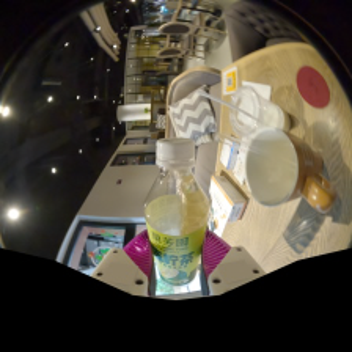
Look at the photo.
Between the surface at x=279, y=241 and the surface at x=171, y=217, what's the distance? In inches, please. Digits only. 10.8
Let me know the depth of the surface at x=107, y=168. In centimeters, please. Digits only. 339.3
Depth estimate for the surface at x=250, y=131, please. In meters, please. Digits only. 0.180
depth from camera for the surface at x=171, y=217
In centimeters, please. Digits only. 9.3
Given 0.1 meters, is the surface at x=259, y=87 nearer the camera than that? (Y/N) N.
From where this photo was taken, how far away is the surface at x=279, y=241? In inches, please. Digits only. 8.1
